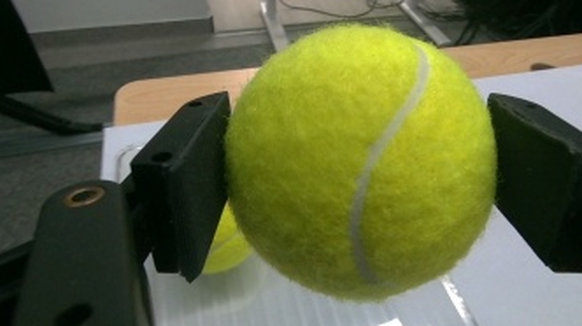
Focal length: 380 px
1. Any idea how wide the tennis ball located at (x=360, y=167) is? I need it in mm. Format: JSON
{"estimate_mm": 66}
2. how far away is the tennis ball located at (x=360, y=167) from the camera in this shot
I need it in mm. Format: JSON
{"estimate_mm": 78}
